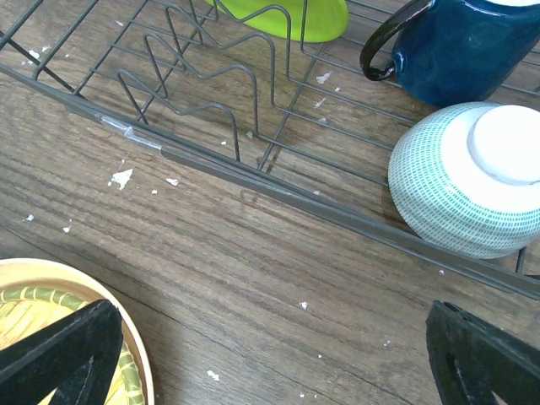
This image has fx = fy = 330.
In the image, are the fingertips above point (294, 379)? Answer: Yes.
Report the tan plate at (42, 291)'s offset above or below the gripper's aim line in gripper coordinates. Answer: Down: 7 cm.
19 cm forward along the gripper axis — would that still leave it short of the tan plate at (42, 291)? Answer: No.
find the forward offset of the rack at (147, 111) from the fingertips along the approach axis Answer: Around 22 cm.
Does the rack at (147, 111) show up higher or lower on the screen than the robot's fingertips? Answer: Higher.
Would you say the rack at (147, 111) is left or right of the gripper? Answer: Left.
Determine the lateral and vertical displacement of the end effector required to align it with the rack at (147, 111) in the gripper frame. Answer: Left: 11 cm and up: 2 cm.
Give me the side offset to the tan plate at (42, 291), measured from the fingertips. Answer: Left: 15 cm.
